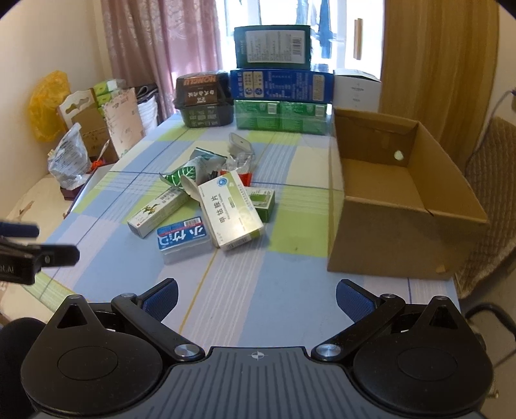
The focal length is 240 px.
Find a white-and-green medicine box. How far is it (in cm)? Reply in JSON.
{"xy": [230, 210], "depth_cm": 36.2}
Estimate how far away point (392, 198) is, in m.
0.426
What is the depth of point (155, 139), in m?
0.684
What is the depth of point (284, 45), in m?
0.478
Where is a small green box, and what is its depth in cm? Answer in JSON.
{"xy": [262, 200], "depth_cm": 39.7}
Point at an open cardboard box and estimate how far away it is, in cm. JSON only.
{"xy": [400, 206], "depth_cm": 22.4}
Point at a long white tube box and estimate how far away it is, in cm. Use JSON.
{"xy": [158, 212], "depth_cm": 39.9}
